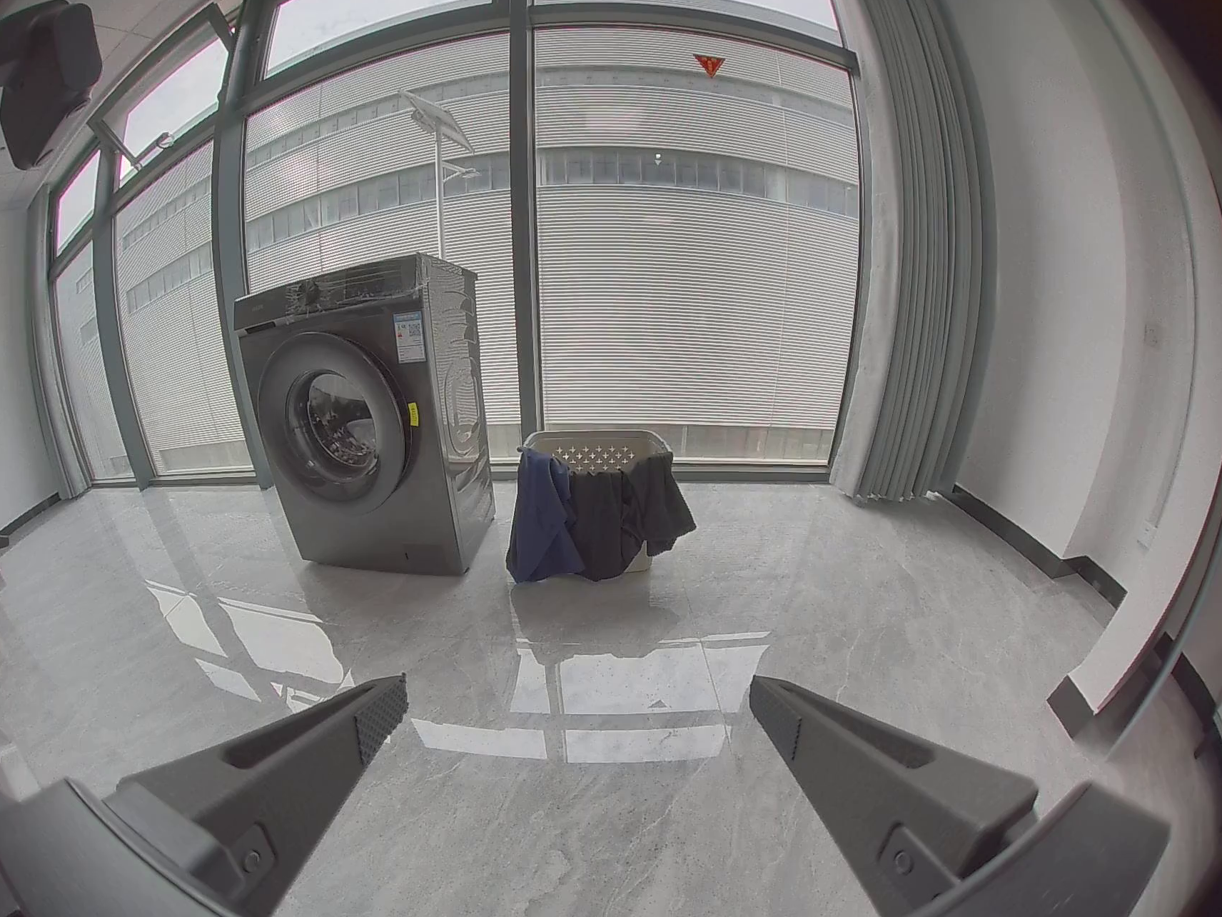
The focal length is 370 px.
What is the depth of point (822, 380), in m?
1.48
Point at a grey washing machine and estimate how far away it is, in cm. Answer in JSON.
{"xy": [360, 358], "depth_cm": 72.2}
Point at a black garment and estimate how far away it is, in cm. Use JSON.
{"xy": [636, 507], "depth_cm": 89.0}
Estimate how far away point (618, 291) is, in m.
1.38
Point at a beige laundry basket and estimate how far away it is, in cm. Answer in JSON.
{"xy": [589, 450], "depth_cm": 112.6}
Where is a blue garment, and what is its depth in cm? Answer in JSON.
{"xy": [541, 549], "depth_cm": 89.8}
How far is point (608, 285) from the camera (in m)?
1.37
